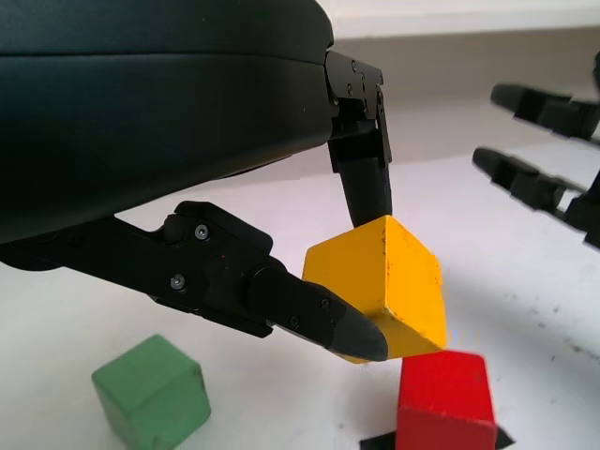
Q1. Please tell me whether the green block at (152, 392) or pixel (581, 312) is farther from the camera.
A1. Pixel (581, 312)

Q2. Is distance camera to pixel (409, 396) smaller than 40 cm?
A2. Yes

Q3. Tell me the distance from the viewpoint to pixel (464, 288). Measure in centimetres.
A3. Roughly 32.0 cm

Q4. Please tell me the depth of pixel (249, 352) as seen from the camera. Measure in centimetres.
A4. Roughly 26.9 cm

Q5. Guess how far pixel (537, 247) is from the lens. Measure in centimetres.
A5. Roughly 36.8 cm

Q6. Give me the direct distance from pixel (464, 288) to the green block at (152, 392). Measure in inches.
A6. Roughly 10.2 in

